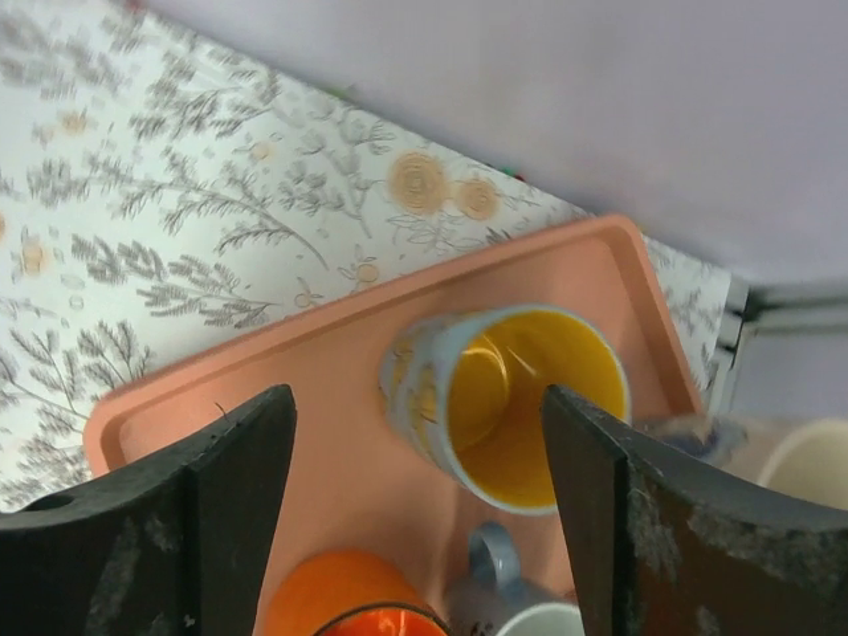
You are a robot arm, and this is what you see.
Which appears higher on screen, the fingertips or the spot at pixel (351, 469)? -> The fingertips
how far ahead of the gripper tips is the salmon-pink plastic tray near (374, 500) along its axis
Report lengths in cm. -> About 5.1 cm
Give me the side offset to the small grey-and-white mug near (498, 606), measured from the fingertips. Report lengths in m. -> Right: 0.038 m
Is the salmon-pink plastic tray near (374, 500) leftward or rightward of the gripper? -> Left
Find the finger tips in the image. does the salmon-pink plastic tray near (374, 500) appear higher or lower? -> Lower
